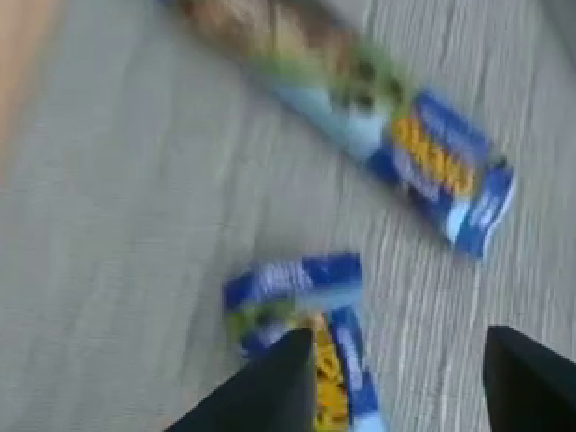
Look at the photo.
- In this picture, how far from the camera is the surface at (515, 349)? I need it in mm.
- Around 89 millimetres
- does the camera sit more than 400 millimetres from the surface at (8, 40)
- No
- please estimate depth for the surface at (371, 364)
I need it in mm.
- Around 177 millimetres
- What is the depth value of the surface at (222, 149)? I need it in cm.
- Around 18.5 centimetres
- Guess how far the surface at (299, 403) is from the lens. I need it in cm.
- Around 8.8 centimetres
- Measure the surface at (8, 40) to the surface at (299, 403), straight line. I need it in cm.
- Around 14.6 centimetres
